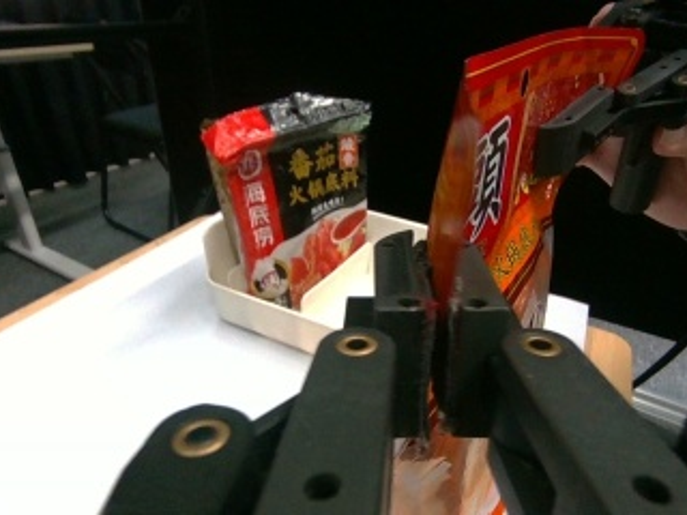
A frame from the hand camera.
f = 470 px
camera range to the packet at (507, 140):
5.7 inches
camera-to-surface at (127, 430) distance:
14.2 inches
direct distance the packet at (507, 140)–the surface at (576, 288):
28.6 inches
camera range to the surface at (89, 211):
83.5 inches
